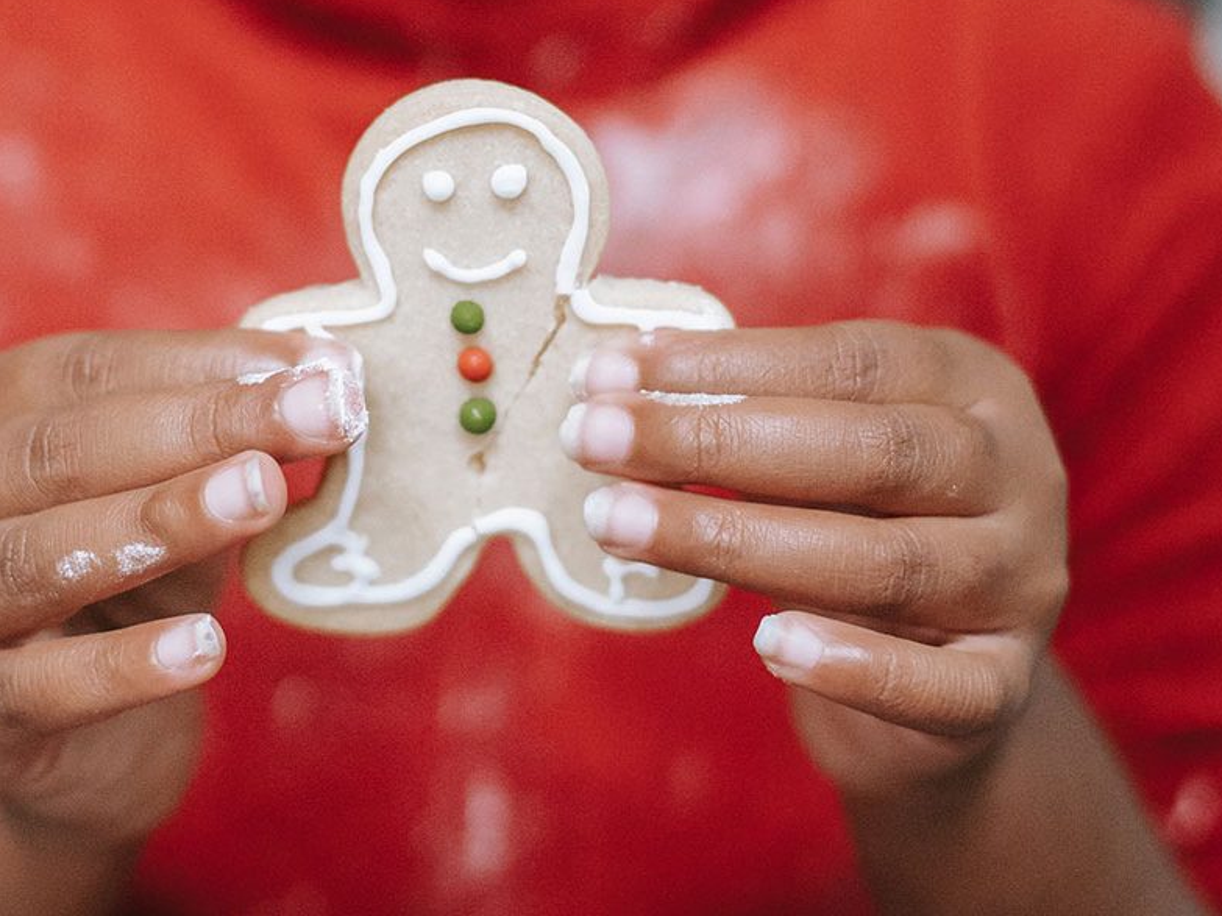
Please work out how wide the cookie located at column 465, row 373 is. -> 8.2 cm
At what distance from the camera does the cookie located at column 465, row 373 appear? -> 36.0 cm
